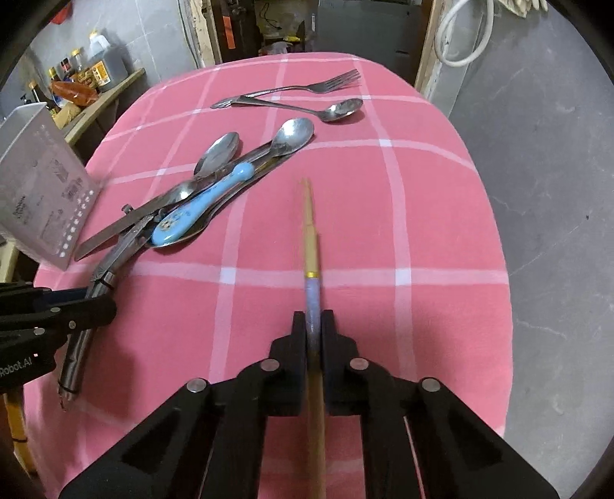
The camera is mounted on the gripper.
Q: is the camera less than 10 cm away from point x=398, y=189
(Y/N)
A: N
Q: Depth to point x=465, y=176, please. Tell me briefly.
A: 15.9 cm or so.
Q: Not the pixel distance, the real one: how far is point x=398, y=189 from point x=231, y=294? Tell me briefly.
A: roughly 13.2 cm
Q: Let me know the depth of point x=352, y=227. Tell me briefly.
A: Looks like 14.8 cm.
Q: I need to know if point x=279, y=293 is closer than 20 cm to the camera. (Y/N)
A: Y
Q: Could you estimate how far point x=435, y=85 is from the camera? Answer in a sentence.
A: The camera is 56.0 cm from point x=435, y=85.
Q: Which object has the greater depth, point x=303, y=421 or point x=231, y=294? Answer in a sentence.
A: Point x=231, y=294 is more distant.
